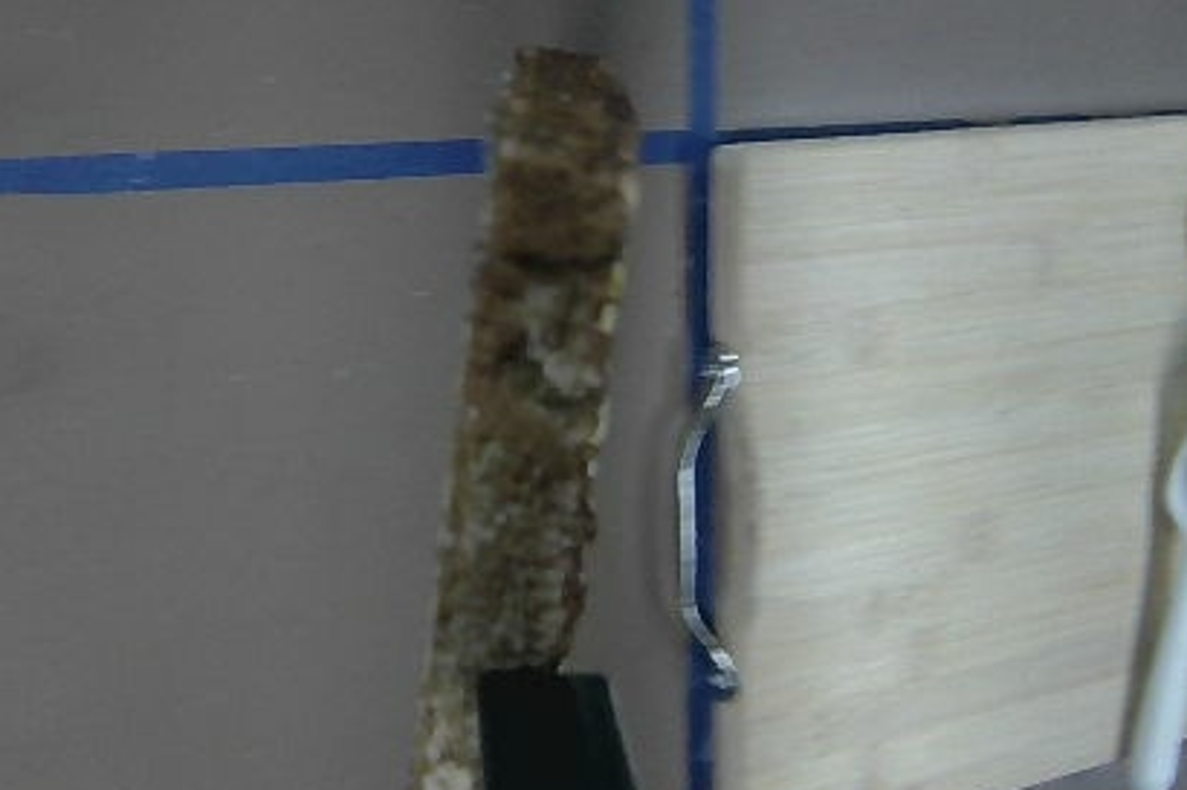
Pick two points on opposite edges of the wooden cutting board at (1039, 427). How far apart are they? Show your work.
Real size ≈ 23.5 cm
Edges: (1039, 125), (1039, 779)
Size in pixels = 779 − 125 = 654 px
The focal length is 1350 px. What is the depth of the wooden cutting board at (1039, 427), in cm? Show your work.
Depth = focal length × real size ÷ size in pixels = 1350 × 23.5 ÷ 654 = 48.5 cm
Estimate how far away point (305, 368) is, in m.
0.371
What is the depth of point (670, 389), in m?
0.416
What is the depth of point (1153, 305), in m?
0.475
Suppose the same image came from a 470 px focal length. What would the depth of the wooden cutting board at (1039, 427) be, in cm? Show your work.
Depth = focal length × real size ÷ size in pixels = 470 × 23.5 ÷ 654 = 16.9 cm
